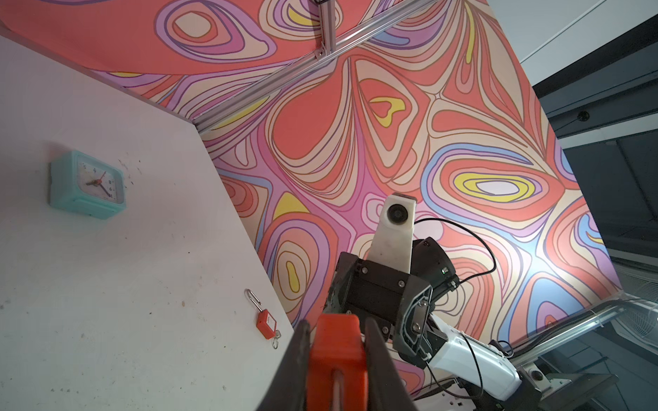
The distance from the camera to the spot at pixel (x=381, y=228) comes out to 26.4 cm.
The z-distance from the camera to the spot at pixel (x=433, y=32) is 69.8 cm.
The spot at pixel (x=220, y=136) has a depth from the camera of 74.6 cm.
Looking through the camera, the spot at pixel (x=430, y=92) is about 69.8 cm away.
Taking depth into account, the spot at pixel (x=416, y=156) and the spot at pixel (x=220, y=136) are 61.3 cm apart.
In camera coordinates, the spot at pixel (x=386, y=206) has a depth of 26.0 cm.
